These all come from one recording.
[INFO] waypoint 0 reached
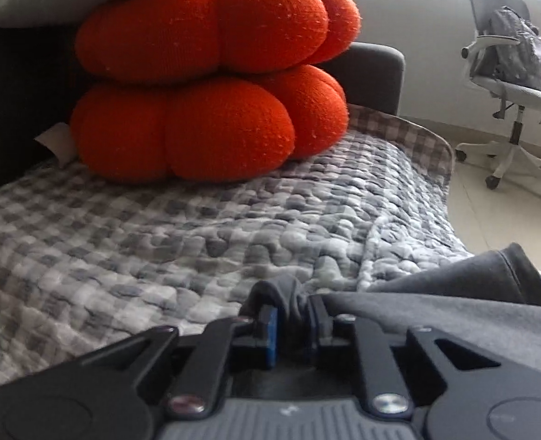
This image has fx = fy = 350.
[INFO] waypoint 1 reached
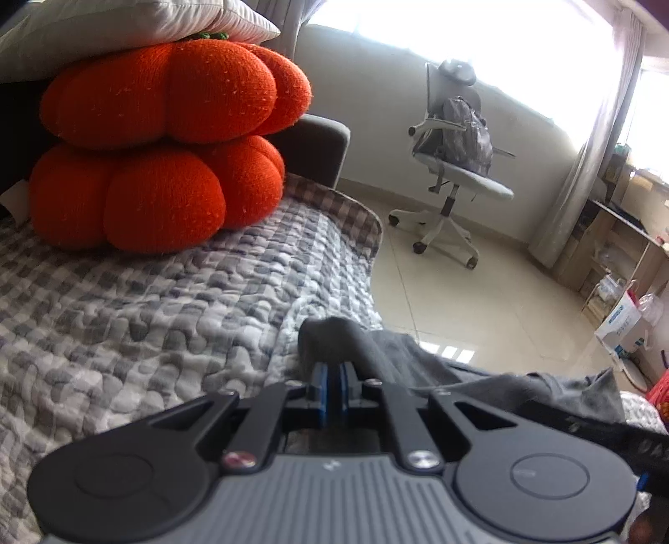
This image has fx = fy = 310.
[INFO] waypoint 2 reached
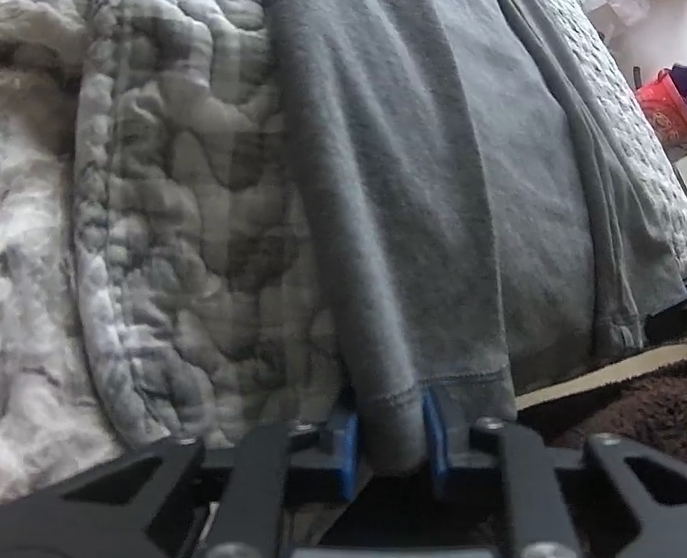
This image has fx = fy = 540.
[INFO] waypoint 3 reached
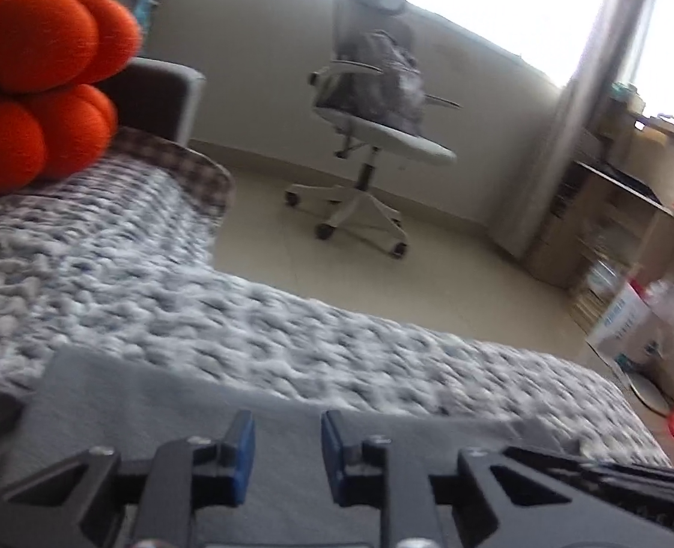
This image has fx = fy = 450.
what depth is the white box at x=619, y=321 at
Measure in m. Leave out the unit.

1.666

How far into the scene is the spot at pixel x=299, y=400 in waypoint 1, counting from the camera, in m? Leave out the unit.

0.096

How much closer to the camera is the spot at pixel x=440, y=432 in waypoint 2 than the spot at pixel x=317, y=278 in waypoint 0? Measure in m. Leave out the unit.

0.106

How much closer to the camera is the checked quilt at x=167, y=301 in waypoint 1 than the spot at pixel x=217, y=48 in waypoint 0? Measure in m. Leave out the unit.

0.077

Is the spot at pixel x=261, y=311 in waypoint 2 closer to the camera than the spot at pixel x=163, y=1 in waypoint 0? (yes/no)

yes

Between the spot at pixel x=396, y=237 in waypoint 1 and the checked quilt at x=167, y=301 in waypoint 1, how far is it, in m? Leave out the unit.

1.465

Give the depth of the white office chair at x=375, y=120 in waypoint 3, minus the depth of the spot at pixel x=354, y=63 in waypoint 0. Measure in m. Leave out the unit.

1.098

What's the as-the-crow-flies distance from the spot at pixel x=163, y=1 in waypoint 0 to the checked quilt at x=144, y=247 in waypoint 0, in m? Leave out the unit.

0.228

